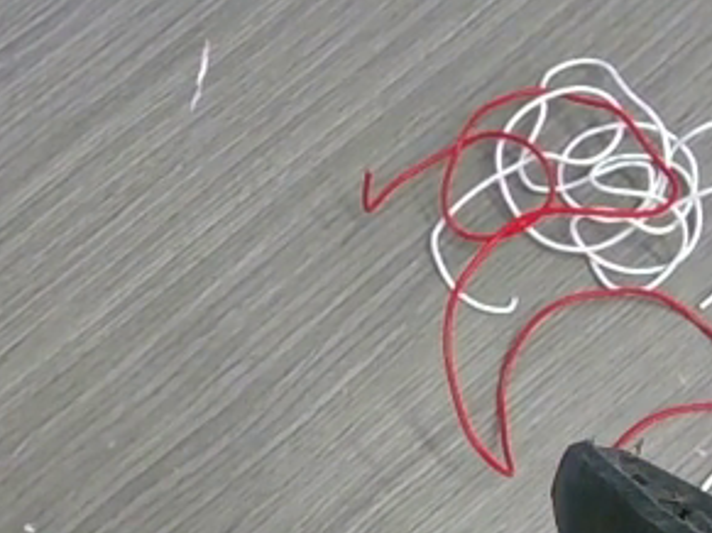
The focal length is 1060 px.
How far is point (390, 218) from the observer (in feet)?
1.151

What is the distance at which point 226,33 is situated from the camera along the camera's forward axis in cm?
36.7

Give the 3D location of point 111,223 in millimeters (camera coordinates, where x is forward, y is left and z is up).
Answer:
(348, 81, 14)

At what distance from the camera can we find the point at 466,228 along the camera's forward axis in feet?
1.149

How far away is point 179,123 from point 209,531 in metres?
0.136

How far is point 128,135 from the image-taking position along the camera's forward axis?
0.356 m

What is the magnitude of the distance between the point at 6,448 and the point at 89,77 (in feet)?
0.423

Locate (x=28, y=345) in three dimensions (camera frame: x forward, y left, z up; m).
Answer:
(0.336, 0.107, -0.026)

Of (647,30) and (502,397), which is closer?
(502,397)

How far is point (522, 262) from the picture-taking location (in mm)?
348

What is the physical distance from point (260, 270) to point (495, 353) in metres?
0.080

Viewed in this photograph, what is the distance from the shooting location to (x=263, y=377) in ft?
1.100

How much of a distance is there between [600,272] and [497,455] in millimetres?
69

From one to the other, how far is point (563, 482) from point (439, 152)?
21.6 centimetres

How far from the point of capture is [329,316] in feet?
1.120

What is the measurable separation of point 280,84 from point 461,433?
0.132 m

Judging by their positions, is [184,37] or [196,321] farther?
[184,37]

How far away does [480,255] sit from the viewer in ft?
1.137

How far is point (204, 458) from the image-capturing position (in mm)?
328

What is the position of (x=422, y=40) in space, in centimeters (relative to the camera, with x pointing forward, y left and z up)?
(36.8, -2.2, 7.7)

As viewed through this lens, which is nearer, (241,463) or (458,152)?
(241,463)
